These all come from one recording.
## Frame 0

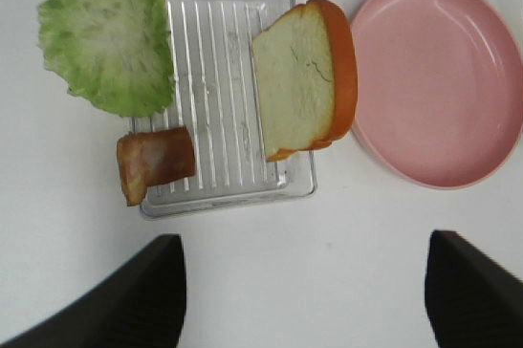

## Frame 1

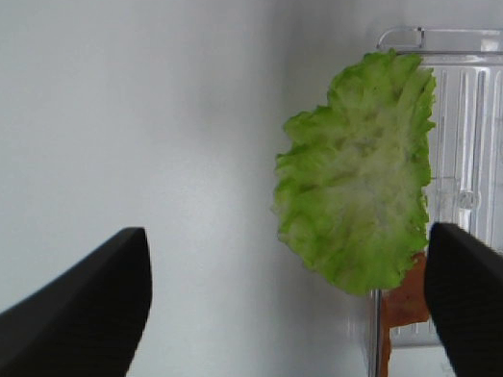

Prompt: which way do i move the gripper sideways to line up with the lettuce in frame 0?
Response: Left

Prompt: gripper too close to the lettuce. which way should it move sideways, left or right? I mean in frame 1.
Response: Left

